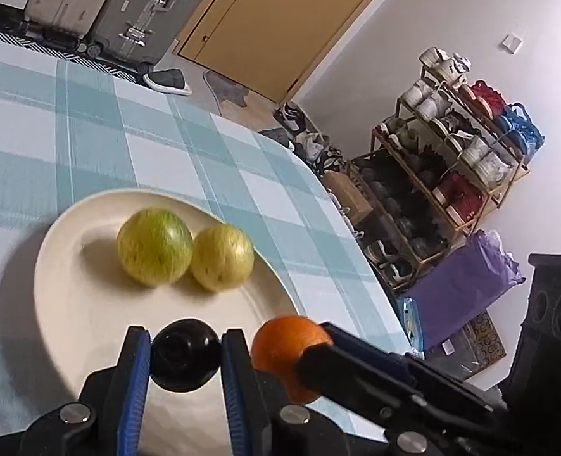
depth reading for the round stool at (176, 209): can't see any round stool
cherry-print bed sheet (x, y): not in this picture
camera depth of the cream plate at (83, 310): 7.9 inches
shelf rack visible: true
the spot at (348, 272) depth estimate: 19.5 inches
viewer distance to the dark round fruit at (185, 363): 4.8 inches
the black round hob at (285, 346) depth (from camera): not found
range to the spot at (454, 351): 62.5 inches
